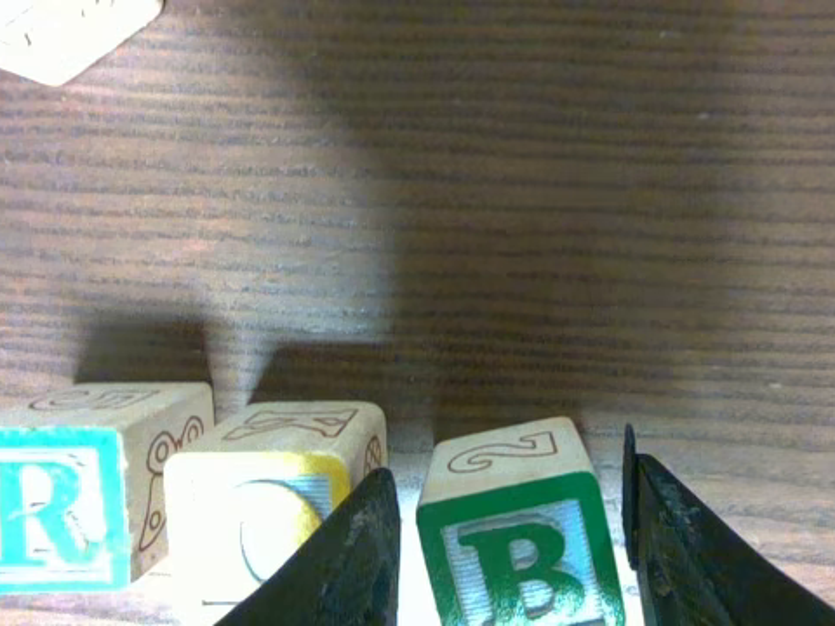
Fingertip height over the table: 0.026 meters.
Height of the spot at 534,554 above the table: 0.039 meters.
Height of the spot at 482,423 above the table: 0.000 meters.
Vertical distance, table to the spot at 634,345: 0.000 meters.
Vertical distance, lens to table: 0.117 meters.
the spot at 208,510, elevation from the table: 0.030 meters.
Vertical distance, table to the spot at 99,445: 0.030 meters.
